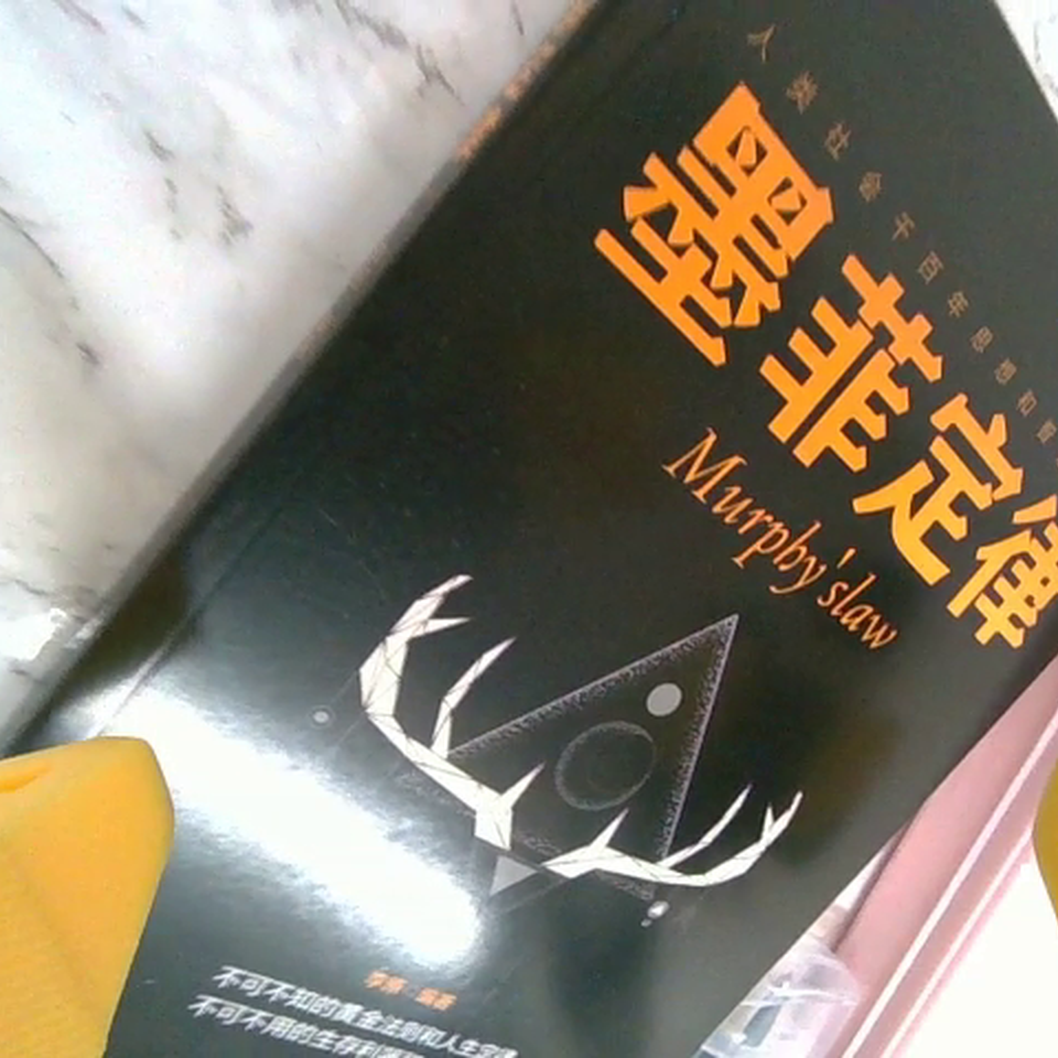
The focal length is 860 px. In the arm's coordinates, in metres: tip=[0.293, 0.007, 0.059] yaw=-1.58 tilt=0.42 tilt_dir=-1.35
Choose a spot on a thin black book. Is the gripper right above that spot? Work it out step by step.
Thin black book: pixel (757, 413)
Spot straight below the gripper: (512, 651)
Offset right in the image ~ 0.037 m
Offset up in the image ~ 0.031 m
Image right, in the arm's axes = (cos(yaw), sin(yaw)) = (cos(-1.58), sin(-1.58)) = (-0.009, -1.000)
Image up, in the arm's axes = (-sin(yaw), cos(yaw)) = (1.000, -0.009)
Move = offset right * image right + offset up * image up = 0.037 * (-0.009, -1.000) + 0.031 * (1.000, -0.009) = (0.031, -0.037) m
Target = tip + move = (0.293, 0.007) + (0.031, -0.037) = (0.324, -0.030) m
Length of the move = sqrt(0.031**2 + (-0.037)**2) = 0.048 m
Lined up (within 0.02 m)? 0.048 >= 0.02, so no
